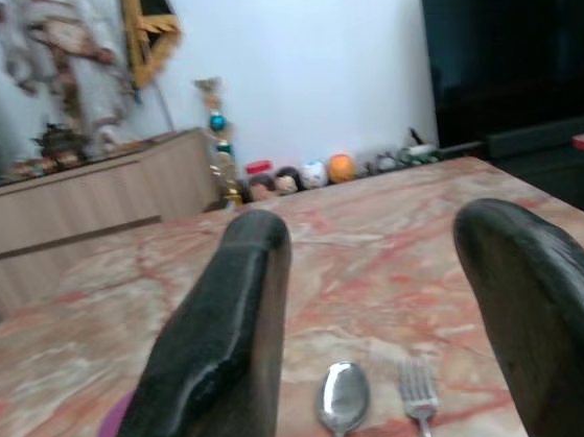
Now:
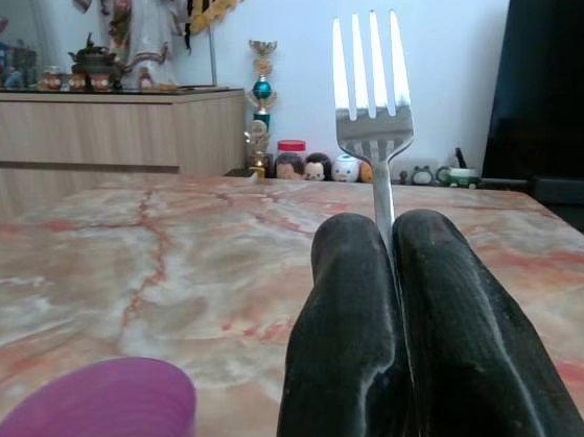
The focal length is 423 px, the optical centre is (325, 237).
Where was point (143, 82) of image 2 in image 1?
[107, 147]
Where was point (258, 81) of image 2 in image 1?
[212, 116]
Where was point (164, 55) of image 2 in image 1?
[119, 117]
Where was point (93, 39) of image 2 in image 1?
[51, 120]
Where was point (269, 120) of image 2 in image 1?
[231, 149]
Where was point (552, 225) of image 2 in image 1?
[497, 180]
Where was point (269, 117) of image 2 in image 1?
[230, 147]
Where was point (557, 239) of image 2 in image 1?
[502, 192]
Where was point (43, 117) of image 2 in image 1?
[24, 204]
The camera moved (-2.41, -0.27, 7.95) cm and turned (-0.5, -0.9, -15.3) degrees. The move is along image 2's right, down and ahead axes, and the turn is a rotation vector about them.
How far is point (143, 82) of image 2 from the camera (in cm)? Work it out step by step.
Match in image 1: (107, 147)
Lens distortion: small
Corrected for the turn = (107, 147) rotated by (0.5, 0.9, 15.3) degrees = (146, 91)
Disparity in y = 91 - 82 = 9 px, too small to triangulate
Estimated depth ≈ 123.2 cm
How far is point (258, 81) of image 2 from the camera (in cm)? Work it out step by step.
Match in image 1: (212, 116)
Lens distortion: small
Corrected for the turn = (212, 116) rotated by (0.5, 0.9, 15.3) degrees = (255, 88)
Disparity in y = 88 - 81 = 7 px, too small to triangulate
Estimated depth ≈ 148.8 cm
